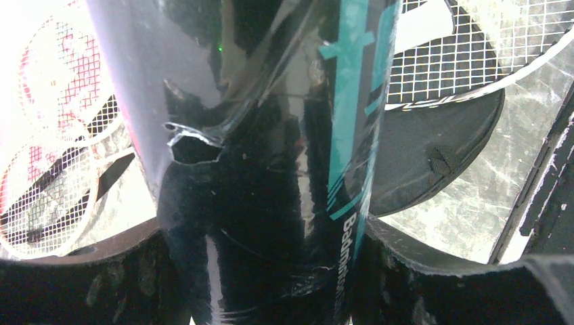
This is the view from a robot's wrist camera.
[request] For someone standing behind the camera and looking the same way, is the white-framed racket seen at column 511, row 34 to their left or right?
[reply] right
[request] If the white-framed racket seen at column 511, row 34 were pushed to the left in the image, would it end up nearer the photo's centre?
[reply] yes
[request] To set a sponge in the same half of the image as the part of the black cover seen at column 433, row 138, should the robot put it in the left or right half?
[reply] right
